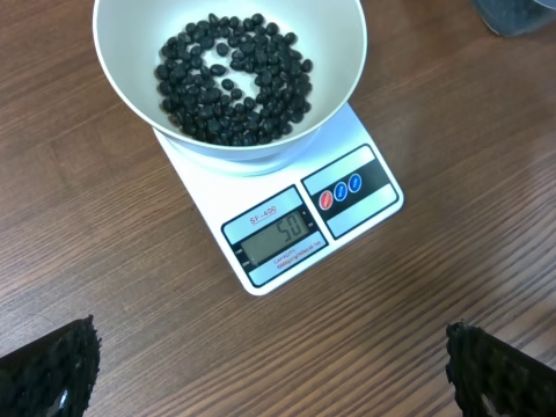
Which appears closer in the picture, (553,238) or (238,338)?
(238,338)

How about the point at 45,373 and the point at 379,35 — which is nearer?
the point at 45,373

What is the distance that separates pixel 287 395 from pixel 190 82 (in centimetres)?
24.9

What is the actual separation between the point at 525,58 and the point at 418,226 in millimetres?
221

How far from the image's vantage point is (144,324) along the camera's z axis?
28.4cm

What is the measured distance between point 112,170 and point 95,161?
16mm

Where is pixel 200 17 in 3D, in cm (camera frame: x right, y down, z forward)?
(-6.1, -15.0, 29.6)

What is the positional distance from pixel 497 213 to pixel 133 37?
13.13 inches

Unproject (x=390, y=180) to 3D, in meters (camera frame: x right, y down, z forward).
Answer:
(0.094, -0.024, 0.313)

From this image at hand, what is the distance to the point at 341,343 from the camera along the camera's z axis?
0.299 m

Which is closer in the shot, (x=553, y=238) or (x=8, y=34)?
(x=8, y=34)

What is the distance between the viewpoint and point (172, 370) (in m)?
0.280

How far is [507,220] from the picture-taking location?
0.339m

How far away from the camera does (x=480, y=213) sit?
1.107 feet

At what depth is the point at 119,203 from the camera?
30.1 cm

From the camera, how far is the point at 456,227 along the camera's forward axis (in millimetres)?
332

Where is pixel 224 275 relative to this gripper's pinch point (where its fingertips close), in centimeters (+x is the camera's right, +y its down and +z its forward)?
(-4.3, 1.9, 20.4)

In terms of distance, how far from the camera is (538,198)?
348mm

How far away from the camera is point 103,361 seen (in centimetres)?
27.6

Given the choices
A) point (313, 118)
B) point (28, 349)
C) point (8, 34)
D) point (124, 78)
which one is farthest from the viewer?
point (8, 34)

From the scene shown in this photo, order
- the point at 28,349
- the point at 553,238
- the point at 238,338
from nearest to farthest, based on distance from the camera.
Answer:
the point at 28,349 → the point at 238,338 → the point at 553,238

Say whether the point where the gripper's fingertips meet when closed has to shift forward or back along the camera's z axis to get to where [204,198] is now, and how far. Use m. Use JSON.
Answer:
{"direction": "forward", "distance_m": 0.191}

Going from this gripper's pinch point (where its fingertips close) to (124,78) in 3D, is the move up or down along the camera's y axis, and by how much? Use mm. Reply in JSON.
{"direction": "up", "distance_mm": 115}

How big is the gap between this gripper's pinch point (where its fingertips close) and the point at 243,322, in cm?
20.7

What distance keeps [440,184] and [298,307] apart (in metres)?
0.170

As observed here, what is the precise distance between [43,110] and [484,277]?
400mm

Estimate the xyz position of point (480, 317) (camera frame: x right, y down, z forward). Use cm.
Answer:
(17.3, 9.4, 31.7)
